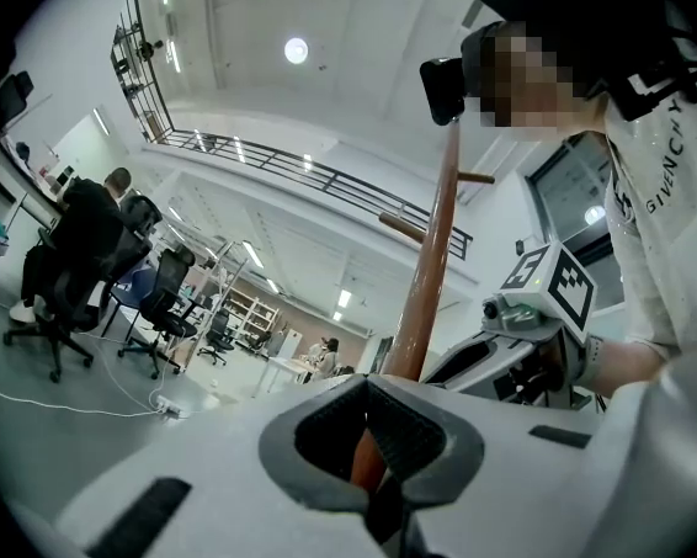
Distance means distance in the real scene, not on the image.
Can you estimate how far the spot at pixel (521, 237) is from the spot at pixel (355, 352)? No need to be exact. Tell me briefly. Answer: Around 16 ft.
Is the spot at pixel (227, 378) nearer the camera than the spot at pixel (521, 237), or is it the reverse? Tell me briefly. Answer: The spot at pixel (521, 237) sits closer.
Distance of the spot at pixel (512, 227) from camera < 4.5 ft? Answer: No.
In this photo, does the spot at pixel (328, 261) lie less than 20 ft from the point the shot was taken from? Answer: Yes.
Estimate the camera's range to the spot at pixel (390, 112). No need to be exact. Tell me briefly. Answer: The spot at pixel (390, 112) sits about 9 ft away.
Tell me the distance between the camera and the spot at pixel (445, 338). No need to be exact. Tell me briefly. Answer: It's 9 ft away.
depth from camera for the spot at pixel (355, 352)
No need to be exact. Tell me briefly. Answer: 17 ft from the camera.
